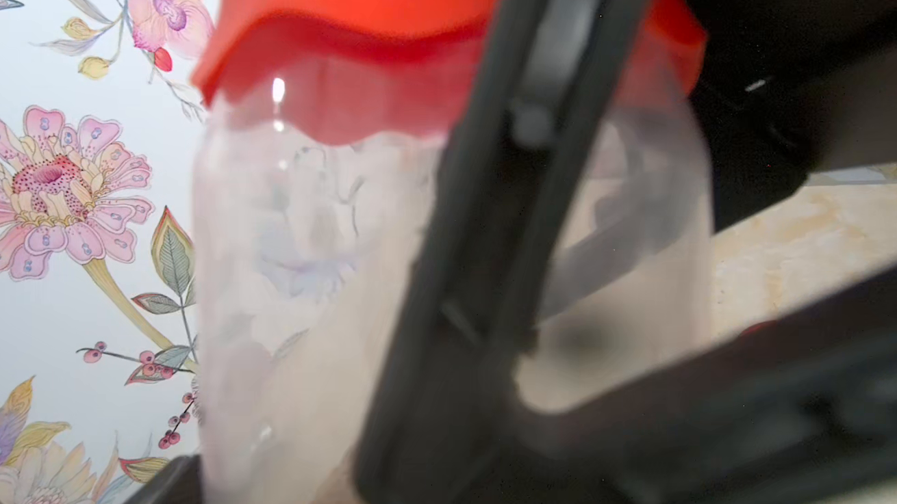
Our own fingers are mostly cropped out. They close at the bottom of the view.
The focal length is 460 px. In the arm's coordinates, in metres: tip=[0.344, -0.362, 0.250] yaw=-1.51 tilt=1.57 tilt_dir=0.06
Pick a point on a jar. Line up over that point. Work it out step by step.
Jar: pixel (308, 284)
Going straight down, the gripper lands at: (420, 482)
Offset right in the picture ≈ 0.003 m
Offset up in the picture ≈ -0.004 m
Picture right, in the arm's axes = (cos(yaw), sin(yaw)) = (cos(-1.51), sin(-1.51)) = (0.061, -0.998)
Picture up, in the arm's axes = (-sin(yaw), cos(yaw)) = (0.998, 0.061)
Move = offset right × picture right + offset up × picture up = 0.003 × (0.061, -0.998) + (-0.004) × (0.998, 0.061) = (-0.004, -0.003) m
Target = tip + move = (0.344, -0.362) + (-0.004, -0.003) = (0.340, -0.365) m
Length of the move = √((-0.004)² + (-0.003)²) = 0.005 m
Lined up before moving (within 0.02 m)? 0.005 < 0.02, so yes
